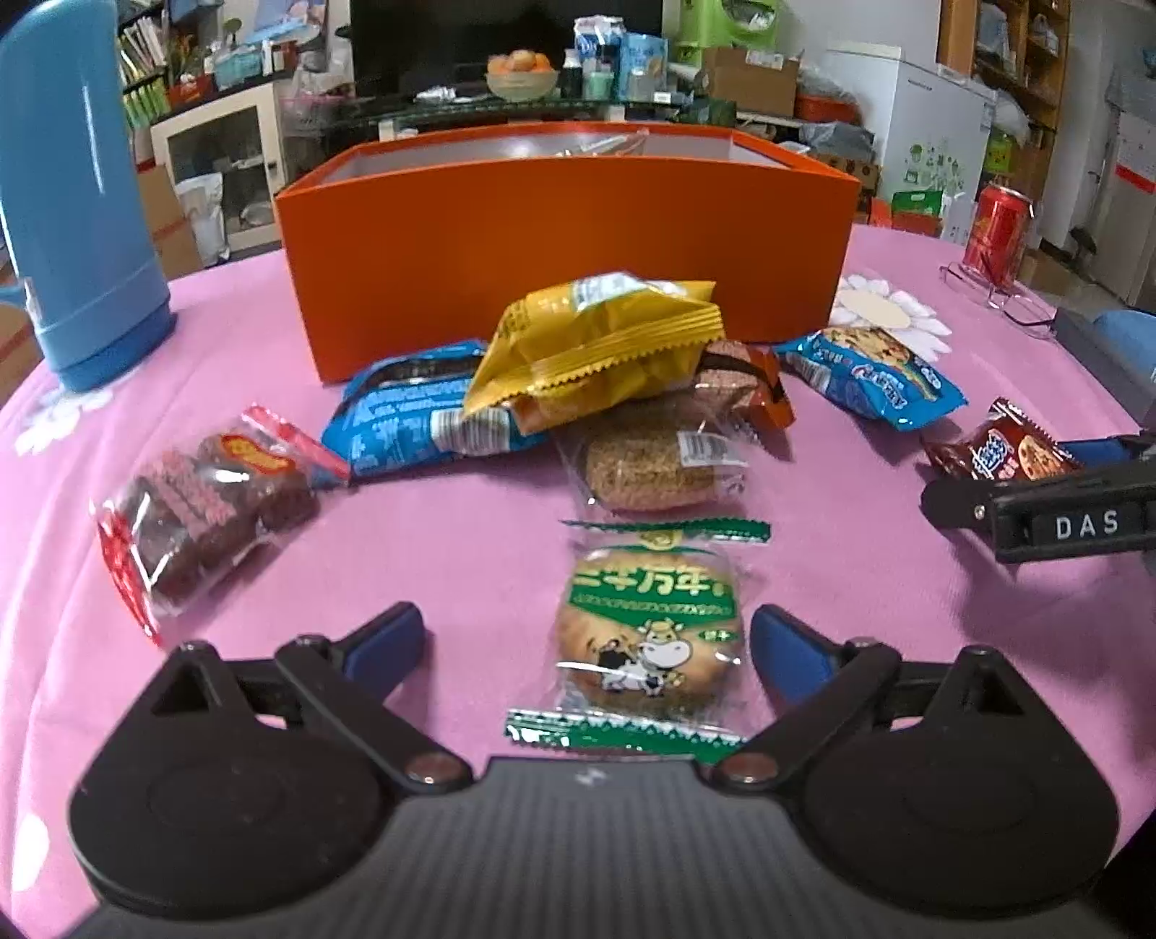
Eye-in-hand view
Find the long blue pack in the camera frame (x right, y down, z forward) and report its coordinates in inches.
(-2.7, -0.9, 7.7)
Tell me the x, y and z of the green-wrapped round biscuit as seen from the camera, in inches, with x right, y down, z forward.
(0.6, 1.6, 5.4)
